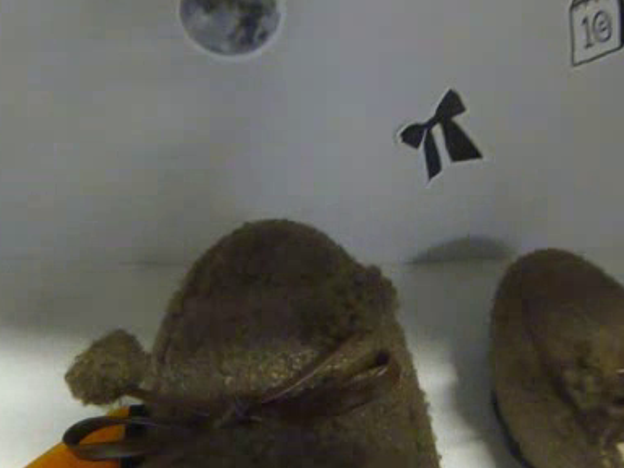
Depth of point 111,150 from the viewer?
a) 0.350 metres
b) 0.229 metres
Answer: b
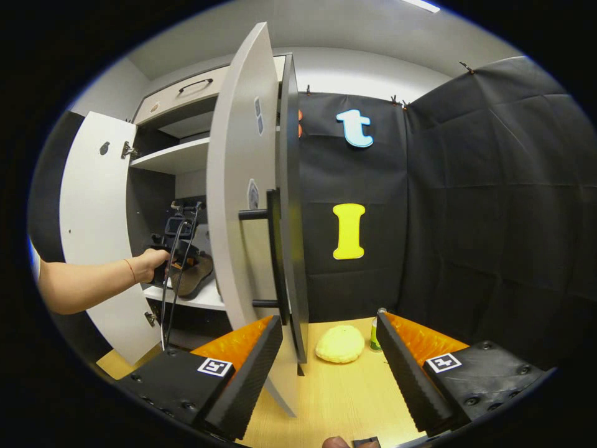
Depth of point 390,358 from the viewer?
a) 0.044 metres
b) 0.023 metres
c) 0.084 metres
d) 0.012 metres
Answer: c
